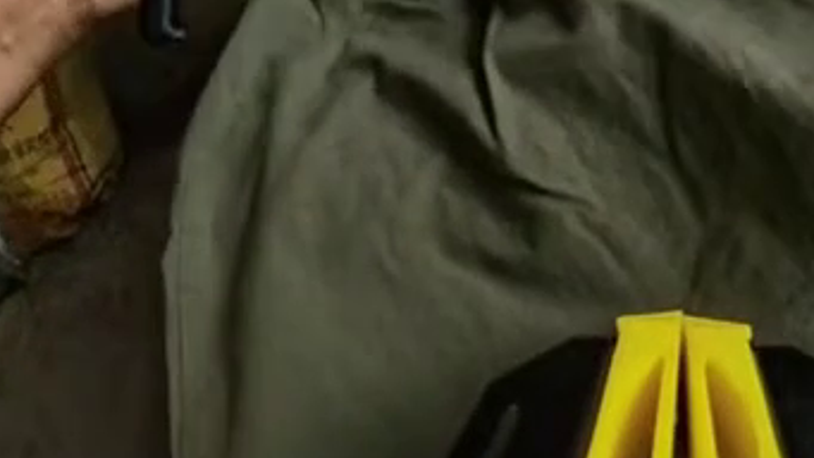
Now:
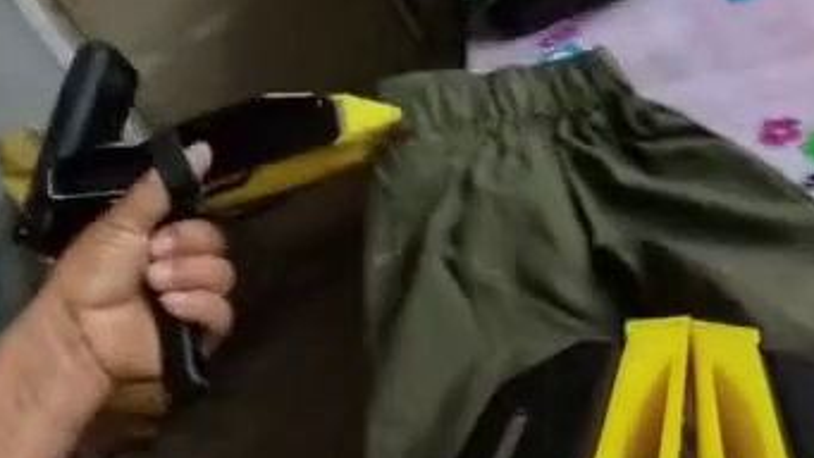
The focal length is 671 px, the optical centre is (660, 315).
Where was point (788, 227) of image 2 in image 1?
out of view
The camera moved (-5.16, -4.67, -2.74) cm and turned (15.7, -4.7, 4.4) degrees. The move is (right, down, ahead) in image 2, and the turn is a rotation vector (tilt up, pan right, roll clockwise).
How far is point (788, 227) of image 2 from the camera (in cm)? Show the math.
Same point in image 1: out of view, so can't triangulate
Estimated depth ≈ 30.1 cm
